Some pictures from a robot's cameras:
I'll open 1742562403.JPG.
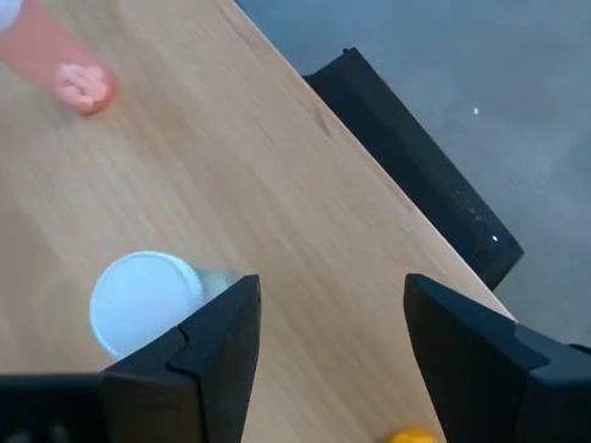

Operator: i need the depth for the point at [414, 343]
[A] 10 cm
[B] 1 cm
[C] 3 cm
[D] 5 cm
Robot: [A]
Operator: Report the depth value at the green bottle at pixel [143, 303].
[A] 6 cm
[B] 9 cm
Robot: [B]
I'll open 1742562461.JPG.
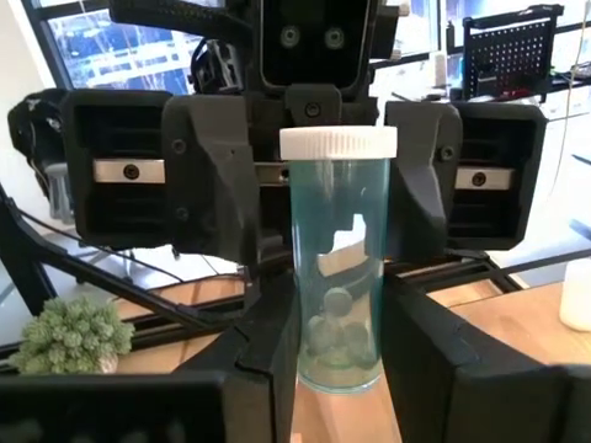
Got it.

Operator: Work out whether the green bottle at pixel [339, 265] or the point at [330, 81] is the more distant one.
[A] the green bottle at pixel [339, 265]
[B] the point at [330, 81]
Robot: [B]
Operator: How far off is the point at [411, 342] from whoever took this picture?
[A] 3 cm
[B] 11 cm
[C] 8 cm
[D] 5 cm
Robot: [C]
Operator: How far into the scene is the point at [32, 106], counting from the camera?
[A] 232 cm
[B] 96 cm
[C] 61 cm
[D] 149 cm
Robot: [A]
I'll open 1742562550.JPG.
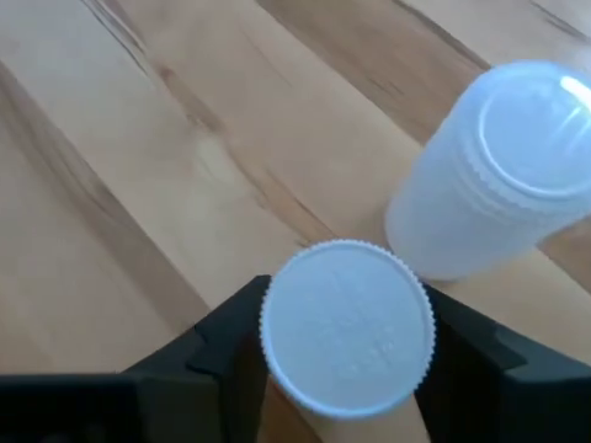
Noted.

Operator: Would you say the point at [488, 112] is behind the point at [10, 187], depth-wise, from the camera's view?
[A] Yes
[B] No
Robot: [B]
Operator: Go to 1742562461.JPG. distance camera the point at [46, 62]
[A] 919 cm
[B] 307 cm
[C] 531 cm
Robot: [B]
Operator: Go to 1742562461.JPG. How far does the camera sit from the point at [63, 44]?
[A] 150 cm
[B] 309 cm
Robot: [B]
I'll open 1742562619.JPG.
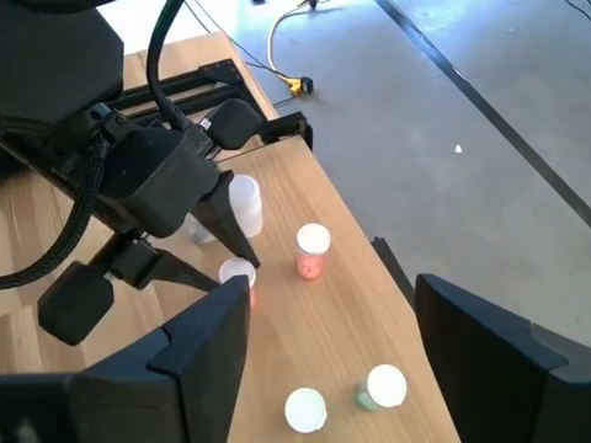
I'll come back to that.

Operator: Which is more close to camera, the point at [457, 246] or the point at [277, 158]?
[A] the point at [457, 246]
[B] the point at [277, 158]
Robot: [B]
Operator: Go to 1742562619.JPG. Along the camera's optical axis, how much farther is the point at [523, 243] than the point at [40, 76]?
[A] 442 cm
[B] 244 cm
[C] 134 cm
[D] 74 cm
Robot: [C]
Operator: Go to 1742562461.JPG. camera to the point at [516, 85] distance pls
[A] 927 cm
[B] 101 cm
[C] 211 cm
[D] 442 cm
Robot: [C]
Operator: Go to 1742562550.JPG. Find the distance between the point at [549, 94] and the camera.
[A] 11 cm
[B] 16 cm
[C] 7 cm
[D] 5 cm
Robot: [C]
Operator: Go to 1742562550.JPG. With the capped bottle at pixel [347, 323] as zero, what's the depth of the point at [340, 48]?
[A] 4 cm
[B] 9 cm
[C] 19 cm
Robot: [B]
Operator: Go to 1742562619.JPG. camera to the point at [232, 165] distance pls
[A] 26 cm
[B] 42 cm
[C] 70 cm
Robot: [B]
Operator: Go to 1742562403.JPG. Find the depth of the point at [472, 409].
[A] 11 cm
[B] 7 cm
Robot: [B]
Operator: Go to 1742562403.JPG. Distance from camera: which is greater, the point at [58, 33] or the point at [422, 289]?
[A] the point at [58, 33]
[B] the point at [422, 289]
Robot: [A]
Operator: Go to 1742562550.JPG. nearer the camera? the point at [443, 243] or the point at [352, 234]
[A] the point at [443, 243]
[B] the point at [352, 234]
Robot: [A]
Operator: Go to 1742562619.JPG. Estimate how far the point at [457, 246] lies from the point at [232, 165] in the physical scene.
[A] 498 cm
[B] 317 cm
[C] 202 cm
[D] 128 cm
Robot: [D]
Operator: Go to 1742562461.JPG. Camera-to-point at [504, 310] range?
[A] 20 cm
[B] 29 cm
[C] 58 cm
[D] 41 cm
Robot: [D]
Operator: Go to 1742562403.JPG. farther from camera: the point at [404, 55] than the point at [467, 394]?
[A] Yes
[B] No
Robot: [A]
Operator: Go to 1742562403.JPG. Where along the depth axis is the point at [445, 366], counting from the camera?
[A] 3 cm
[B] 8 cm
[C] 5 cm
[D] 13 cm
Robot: [B]
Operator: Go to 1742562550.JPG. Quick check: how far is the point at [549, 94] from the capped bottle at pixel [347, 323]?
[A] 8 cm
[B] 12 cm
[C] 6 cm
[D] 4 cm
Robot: [C]
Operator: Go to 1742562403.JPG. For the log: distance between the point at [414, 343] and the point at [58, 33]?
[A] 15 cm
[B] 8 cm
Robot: [A]
